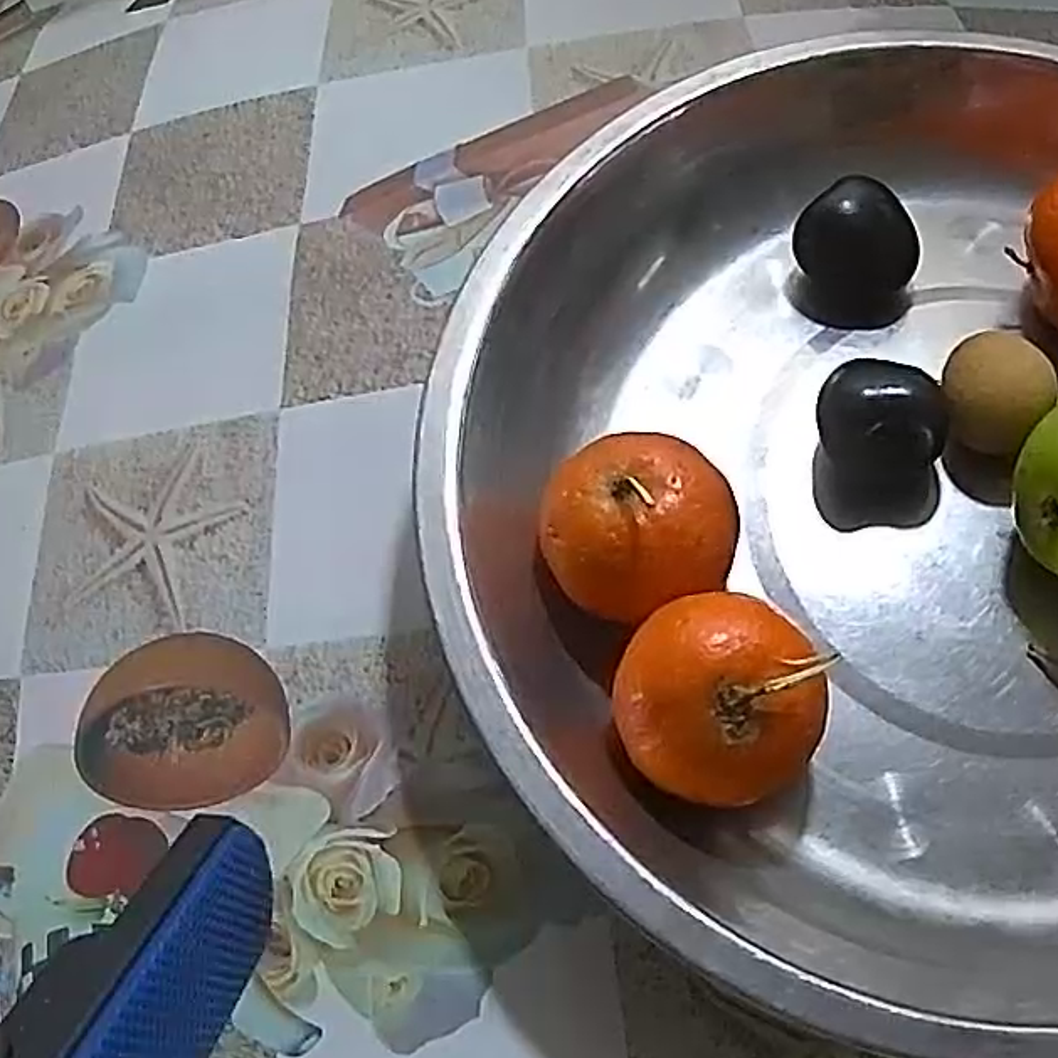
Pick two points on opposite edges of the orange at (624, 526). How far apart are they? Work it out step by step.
Physical size ~ 3.6 cm
Endpoints: (545, 560), (727, 484)
Apparent size = sqrt((727 - 545)**2 + (560 - 484)**2) = 197 px
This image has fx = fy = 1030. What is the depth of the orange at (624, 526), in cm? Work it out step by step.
Depth = focal length * physical size / apparent size = 1030 * 3.6 / 197 = 18.8 cm
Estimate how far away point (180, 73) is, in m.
0.297
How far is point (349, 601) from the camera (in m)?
0.211
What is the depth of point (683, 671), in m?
0.166
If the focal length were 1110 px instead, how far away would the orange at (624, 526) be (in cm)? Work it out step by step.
Depth = focal length * physical size / apparent size = 1110 * 3.6 / 197 = 20.3 cm
